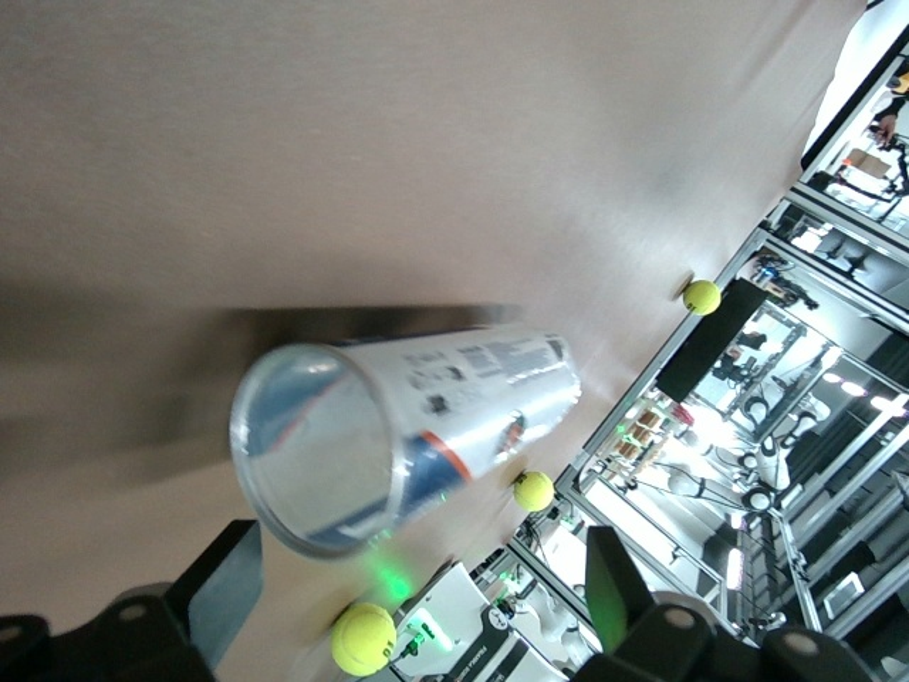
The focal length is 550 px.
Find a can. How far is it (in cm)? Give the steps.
Location: (355, 436)
Edges: (398, 339), (414, 516)
Size in the image = sqrt((414 - 398)^2 + (516 - 339)^2) = 178 px
Real size ≈ 6.6 cm
Distance from the camera = focal length * real size / size in the image = 550 * 6.6 / 178 = 20.4 cm
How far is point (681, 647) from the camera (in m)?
0.096
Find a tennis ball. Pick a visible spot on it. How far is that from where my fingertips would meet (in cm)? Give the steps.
Where the fingertips would meet: at (424, 555), depth ≈ 16.4 cm
Tennis ball: at (364, 635), depth ≈ 54.2 cm
Ahead = object depth - fingertip depth = 54.2 - 16.4 = 37.8 cm
Right of the fingertips ≈ -8.3 cm
Down from the fingertips ≈ 22.4 cm
Distance = sqrt(ahead^2 + right^2 + down^2) = sqrt(37.8^2 + (-8.3)^2 + 22.4^2) = 44.7 cm
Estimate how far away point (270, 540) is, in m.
0.310
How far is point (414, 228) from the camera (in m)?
0.227
